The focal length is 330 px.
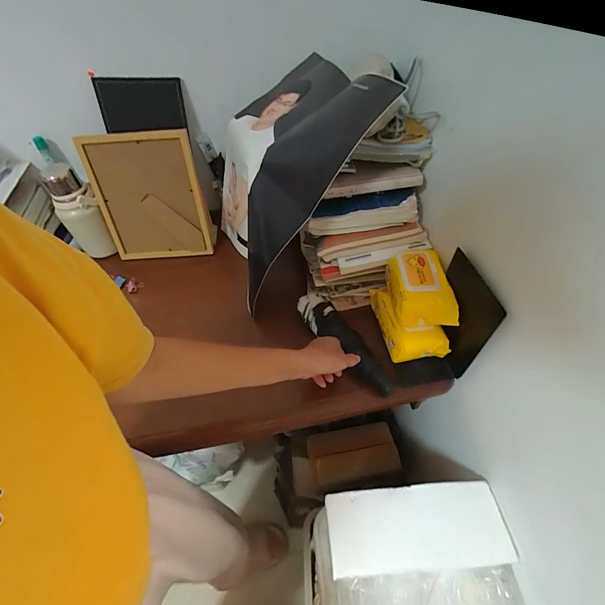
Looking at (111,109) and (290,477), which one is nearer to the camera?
(111,109)

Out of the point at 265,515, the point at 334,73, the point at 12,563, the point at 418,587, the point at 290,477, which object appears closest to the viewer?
the point at 12,563

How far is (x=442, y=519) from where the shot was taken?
1.786ft

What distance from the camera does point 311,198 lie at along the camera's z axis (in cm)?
58.8

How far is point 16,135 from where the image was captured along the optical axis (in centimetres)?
76.0

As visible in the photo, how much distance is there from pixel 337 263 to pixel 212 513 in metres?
0.508

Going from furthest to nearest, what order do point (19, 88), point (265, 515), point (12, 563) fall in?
point (265, 515)
point (19, 88)
point (12, 563)

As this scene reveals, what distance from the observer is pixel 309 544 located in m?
0.853

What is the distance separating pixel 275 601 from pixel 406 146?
1.700 m

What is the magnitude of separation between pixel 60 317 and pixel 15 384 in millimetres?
50

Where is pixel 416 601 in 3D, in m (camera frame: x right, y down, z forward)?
(0.179, 0.471, 0.518)

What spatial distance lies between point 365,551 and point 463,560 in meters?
0.150

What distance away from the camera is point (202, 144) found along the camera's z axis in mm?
851

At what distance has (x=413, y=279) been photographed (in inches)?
22.67

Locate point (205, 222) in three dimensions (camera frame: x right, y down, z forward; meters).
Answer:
(-0.244, -0.201, 0.827)

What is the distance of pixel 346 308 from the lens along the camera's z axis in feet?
2.377

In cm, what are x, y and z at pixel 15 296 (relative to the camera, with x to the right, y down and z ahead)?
(-17.3, -0.4, 19.8)

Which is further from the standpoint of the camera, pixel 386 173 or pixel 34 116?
pixel 34 116

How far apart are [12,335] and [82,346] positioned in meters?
0.049

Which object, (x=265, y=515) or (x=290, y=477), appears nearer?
(x=290, y=477)

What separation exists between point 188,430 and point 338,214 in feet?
1.577

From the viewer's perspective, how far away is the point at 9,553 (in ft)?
0.615

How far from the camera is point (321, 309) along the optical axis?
647 mm
